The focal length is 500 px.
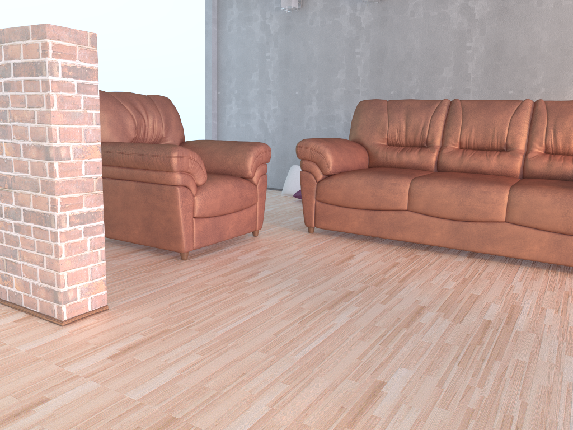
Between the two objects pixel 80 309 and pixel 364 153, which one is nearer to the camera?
pixel 80 309

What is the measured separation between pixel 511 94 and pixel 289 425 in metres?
3.87

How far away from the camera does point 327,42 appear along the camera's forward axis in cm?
503

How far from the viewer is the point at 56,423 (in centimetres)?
125

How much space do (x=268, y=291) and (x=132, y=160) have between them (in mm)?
1045

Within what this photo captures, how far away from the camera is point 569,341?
1830 mm

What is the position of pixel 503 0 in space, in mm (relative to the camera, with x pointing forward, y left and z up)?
(4167, -1825, 1797)

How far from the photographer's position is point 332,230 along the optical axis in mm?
3355

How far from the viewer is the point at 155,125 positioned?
3.24 meters

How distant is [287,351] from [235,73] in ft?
14.9

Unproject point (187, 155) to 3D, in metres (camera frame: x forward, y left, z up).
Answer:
(2.58, 0.52, 0.31)

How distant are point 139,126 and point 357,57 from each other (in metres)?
2.60

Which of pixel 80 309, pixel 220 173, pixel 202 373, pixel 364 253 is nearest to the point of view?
pixel 202 373

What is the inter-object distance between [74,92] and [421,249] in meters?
2.20

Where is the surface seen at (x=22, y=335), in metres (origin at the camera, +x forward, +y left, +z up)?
(1.74, 0.92, -0.42)

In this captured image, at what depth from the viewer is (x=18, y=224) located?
188 cm

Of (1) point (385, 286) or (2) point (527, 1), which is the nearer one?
(1) point (385, 286)

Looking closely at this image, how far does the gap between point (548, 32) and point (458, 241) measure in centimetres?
227

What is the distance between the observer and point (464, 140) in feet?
11.4

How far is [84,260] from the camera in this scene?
6.15 feet

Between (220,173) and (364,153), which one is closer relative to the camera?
(220,173)

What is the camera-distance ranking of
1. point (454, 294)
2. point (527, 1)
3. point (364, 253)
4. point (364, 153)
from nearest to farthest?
point (454, 294) → point (364, 253) → point (364, 153) → point (527, 1)

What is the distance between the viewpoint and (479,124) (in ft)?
11.3
